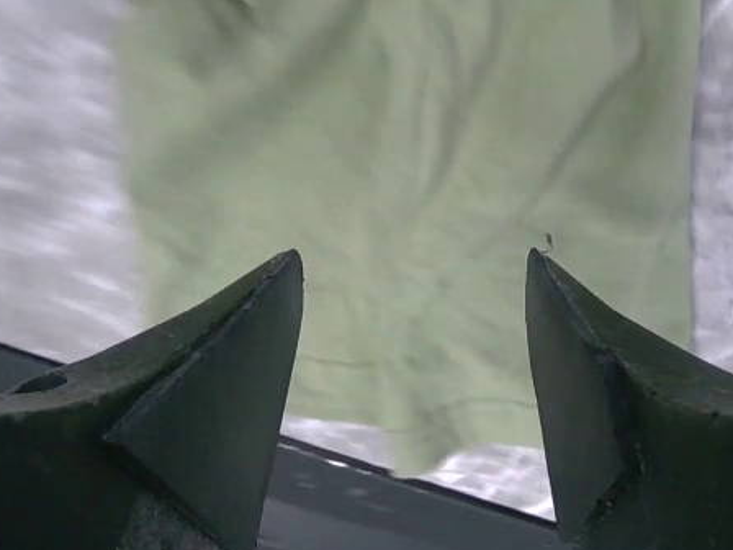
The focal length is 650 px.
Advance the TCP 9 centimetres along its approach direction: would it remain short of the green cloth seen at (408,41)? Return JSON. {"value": true}
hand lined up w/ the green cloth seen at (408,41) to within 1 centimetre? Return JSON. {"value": false}
